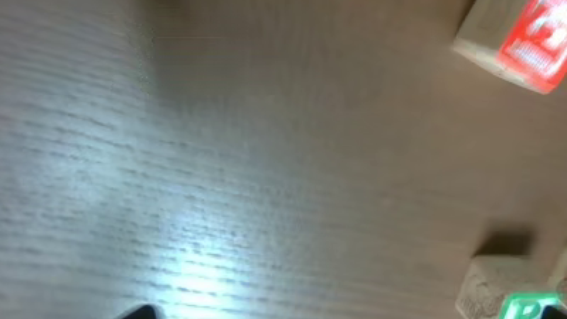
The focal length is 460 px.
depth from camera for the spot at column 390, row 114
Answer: About 17.9 centimeters from the camera.
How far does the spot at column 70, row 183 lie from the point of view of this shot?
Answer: It's about 16.9 centimeters away.
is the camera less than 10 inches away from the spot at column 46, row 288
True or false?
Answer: True.
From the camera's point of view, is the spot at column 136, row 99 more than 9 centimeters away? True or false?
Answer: True.
